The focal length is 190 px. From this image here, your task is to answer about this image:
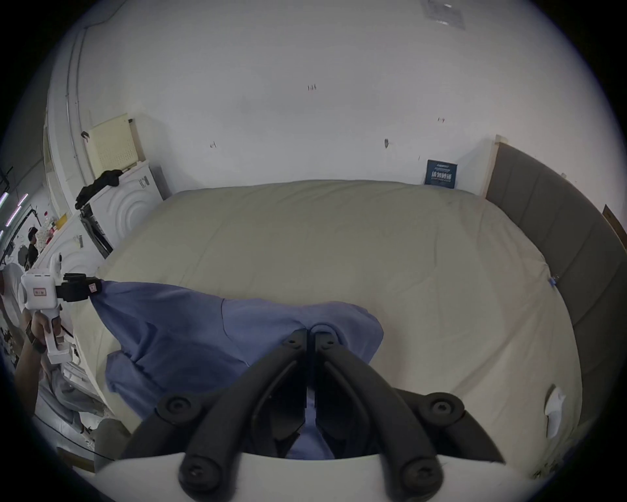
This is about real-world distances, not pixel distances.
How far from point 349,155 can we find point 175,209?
1006 millimetres

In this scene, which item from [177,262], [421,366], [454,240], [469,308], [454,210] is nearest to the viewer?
[421,366]

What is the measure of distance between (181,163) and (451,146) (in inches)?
66.55

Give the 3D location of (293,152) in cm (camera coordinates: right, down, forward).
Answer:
(-10.4, -51.9, 87.9)

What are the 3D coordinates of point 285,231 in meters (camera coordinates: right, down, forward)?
(-0.086, -0.060, 0.561)

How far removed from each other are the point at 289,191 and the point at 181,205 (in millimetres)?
672

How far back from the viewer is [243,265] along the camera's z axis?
0.47 m

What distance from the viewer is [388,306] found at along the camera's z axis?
0.34m

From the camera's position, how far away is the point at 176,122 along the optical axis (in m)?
0.80

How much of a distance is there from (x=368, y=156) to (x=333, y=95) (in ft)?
1.14

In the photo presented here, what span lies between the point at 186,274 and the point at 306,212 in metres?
0.44

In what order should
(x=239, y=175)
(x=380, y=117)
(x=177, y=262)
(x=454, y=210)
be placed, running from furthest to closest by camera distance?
(x=239, y=175) > (x=380, y=117) > (x=454, y=210) > (x=177, y=262)

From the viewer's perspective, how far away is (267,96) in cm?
69.3

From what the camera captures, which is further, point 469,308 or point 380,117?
point 380,117

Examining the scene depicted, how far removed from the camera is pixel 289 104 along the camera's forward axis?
0.71 m

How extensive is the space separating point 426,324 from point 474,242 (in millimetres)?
352

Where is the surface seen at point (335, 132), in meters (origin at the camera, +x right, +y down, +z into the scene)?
(0.106, -0.574, 0.775)

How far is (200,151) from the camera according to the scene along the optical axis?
0.95 m

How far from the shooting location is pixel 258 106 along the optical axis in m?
0.73

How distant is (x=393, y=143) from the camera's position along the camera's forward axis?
0.75 meters

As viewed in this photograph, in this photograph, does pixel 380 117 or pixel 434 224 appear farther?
pixel 380 117

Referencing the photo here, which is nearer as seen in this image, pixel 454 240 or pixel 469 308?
pixel 469 308

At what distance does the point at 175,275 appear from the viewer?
46.0cm
